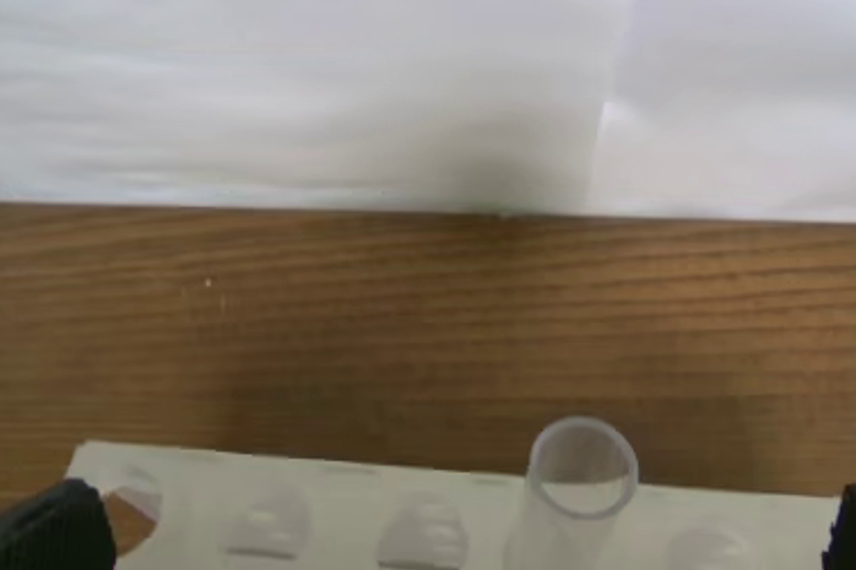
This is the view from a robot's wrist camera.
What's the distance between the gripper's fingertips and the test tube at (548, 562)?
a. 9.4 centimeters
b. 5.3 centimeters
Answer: b. 5.3 centimeters
